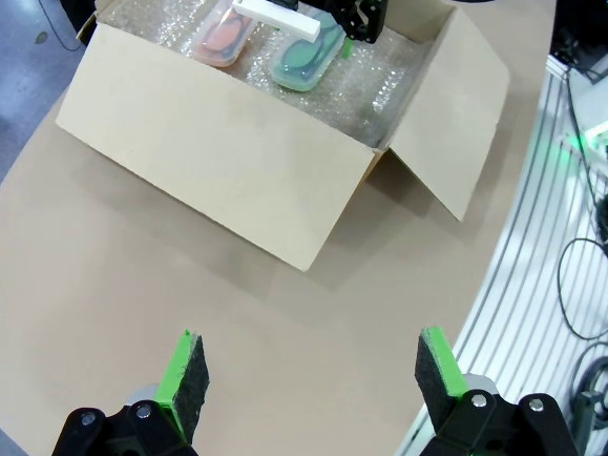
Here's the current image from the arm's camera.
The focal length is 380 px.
depth from camera for point (292, 161)
Report lengths in cm.
34.2 cm

Please report the distance between the lens and point (235, 385). Report lengths in cm.
37.4 cm

In this image, is point (5, 164) over 300 cm away from the camera? Yes or no?
no

Quick one: point (505, 251) nearer the lens than point (326, 14)? Yes or no?
no

I want the one farther from the camera, point (215, 33) or point (163, 77).
point (215, 33)

Estimate the true distance between point (326, 14) and point (505, 251). Report lengths in cm.
46.8 cm

I need the actual distance from point (5, 164) to point (292, 161), not the on-screen one. Report lengths in cm.
161.9 cm

